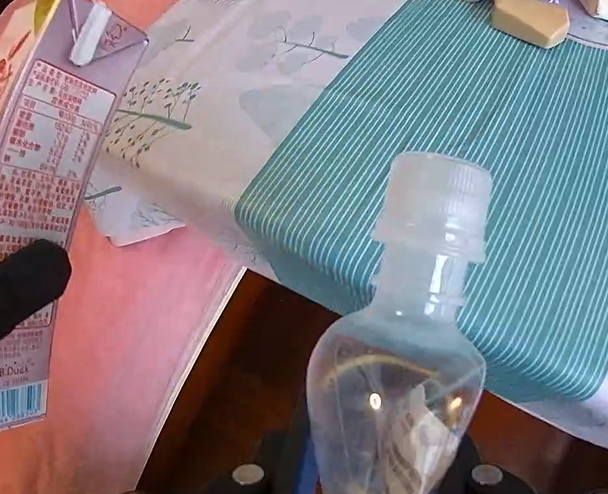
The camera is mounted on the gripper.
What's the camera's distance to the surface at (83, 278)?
The surface at (83, 278) sits about 431 millimetres away.

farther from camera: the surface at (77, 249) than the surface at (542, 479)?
no

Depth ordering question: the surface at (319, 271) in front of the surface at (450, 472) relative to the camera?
no

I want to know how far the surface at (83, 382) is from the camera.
The surface at (83, 382) sits about 427 millimetres away.

